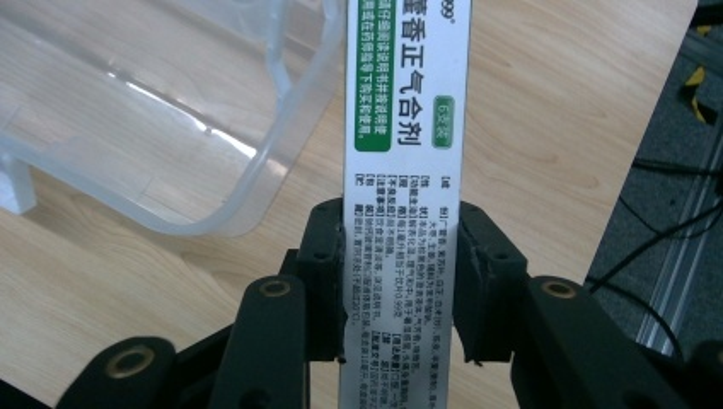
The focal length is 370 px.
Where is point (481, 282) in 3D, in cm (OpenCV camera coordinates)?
(2.5, 1.6, 7.6)

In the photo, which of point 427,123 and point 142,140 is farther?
point 142,140

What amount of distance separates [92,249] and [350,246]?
0.911 feet

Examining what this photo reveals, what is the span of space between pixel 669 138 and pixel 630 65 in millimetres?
907

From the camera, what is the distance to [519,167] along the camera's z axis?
320mm

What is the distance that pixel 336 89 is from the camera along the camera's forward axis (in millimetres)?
320

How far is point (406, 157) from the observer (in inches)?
3.50

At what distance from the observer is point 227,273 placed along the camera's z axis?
286 millimetres

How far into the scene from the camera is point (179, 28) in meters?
0.317

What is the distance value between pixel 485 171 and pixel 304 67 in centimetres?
17.9

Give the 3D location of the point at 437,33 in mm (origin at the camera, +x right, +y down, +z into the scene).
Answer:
(18, -40, 85)

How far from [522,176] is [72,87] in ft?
1.256

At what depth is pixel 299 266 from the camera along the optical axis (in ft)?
0.242

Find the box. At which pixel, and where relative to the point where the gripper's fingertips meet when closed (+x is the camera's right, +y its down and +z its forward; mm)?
[406, 161], offset (2, -17, -23)

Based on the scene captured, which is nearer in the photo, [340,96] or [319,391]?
[319,391]

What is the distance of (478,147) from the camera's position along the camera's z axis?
320 mm

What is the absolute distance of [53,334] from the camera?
0.881 feet

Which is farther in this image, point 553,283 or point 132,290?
point 132,290
